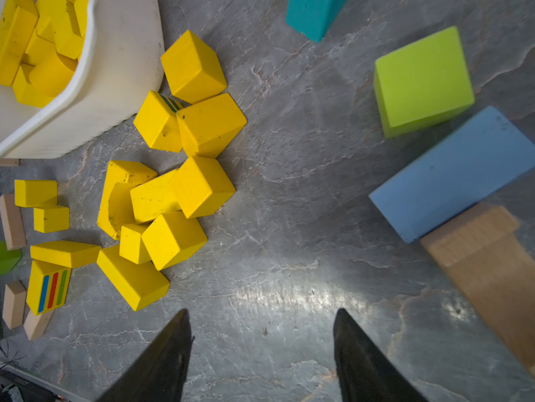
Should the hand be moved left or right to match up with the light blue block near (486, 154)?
right

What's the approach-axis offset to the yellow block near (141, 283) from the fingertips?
7.4 centimeters

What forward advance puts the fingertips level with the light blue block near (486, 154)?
3.2 centimeters

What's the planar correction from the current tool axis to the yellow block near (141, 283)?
10.0 centimeters to the left / 5.8 centimeters down

